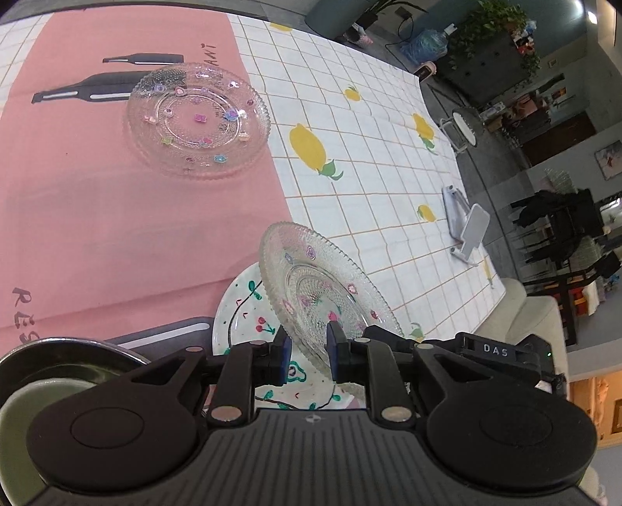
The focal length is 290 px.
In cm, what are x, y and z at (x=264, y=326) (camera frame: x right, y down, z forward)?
(-3.6, 5.1, 21.6)

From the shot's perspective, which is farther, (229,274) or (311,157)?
(311,157)

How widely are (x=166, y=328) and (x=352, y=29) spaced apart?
6.034 ft

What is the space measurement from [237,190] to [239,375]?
198 mm

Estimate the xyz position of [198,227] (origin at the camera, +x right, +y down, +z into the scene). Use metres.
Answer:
(-0.090, -0.025, 0.216)

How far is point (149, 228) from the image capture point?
193 millimetres

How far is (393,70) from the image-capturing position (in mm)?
564

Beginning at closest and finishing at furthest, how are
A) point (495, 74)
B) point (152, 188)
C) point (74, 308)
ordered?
point (74, 308) < point (152, 188) < point (495, 74)

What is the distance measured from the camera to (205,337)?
0.193 m

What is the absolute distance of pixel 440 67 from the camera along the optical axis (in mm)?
2015

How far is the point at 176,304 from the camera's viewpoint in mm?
190

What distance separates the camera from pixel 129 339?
16.3 centimetres

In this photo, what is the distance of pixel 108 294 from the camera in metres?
0.163

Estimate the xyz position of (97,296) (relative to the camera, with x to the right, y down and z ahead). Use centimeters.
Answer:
(-14.6, 2.5, 15.8)

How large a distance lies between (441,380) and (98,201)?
0.774 ft

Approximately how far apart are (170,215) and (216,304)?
0.256 feet

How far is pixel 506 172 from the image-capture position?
2.566 metres

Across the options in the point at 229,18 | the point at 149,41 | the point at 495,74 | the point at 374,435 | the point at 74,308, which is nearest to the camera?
the point at 374,435

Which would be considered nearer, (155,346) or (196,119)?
(155,346)

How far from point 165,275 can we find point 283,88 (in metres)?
0.275

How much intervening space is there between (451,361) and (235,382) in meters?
0.068

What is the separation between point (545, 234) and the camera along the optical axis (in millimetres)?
2435

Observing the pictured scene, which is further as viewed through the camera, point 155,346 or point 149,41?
point 149,41
